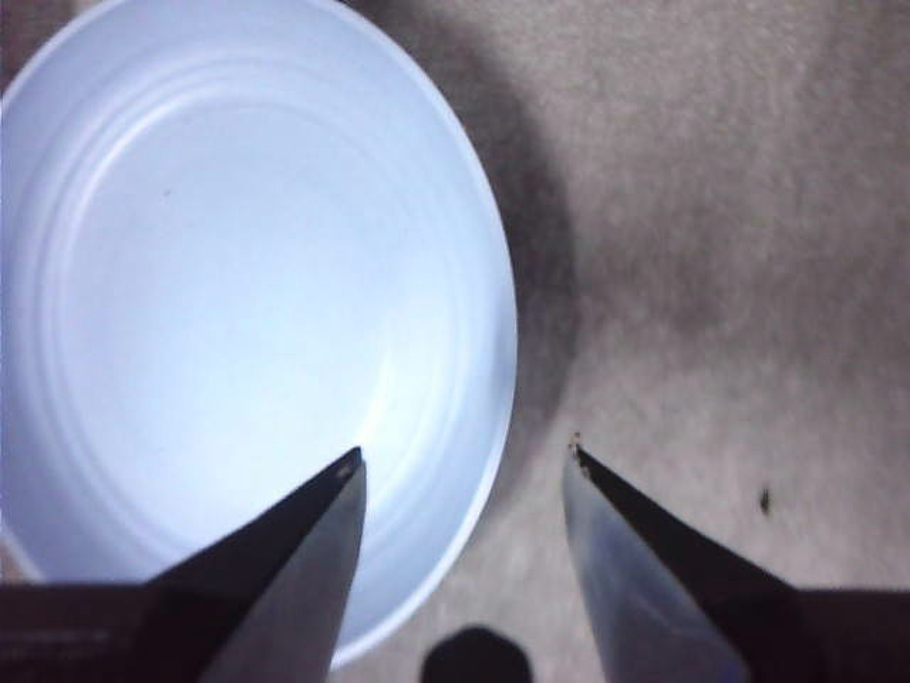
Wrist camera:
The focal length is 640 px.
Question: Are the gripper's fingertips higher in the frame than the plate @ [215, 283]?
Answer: No.

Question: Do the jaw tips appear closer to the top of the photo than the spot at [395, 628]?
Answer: Yes.

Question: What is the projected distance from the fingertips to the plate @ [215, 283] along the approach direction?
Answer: 9.6 centimetres along the approach axis.

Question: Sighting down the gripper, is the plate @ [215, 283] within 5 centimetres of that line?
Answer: No.

